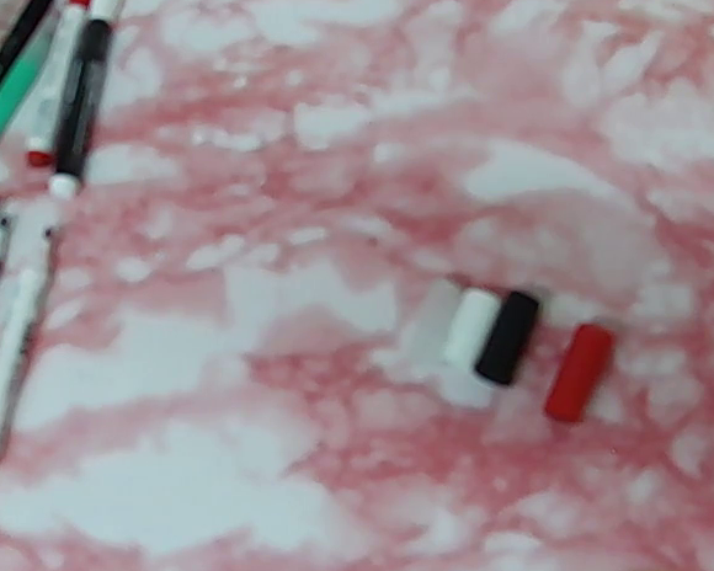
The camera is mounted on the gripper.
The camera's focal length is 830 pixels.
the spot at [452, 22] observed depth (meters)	0.39
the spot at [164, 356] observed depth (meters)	0.38
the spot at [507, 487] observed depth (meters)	0.32
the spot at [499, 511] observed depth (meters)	0.31
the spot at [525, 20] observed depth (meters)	0.38
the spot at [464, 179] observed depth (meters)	0.36
